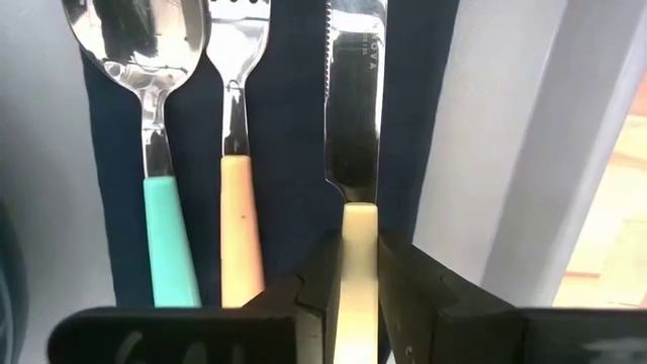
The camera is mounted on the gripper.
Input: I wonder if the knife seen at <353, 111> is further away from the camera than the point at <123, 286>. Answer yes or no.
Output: no
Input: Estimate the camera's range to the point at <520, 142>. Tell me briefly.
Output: Approximately 127mm.
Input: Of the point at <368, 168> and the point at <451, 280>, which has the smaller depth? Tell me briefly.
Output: The point at <451, 280> is in front.
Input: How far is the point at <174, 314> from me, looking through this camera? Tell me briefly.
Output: The depth is 35mm.
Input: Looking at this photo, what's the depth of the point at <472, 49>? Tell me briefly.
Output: Somewhere near 116mm.
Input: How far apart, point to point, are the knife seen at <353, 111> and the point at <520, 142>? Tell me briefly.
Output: Roughly 74mm.
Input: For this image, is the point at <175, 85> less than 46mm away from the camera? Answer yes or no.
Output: no
